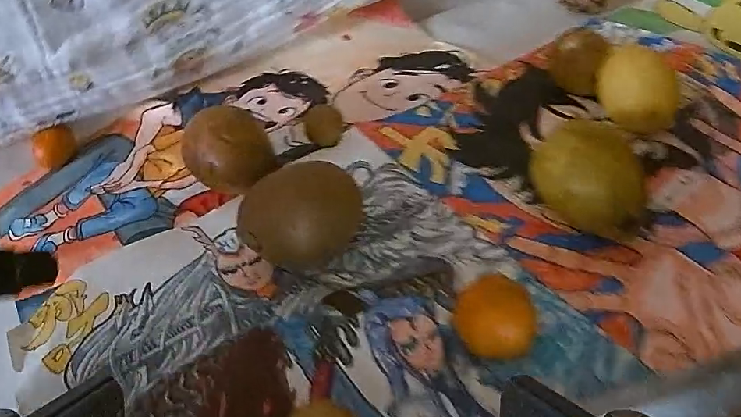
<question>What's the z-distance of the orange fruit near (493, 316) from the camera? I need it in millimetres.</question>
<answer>~233 mm</answer>
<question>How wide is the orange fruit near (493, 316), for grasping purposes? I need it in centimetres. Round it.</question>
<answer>~4 cm</answer>
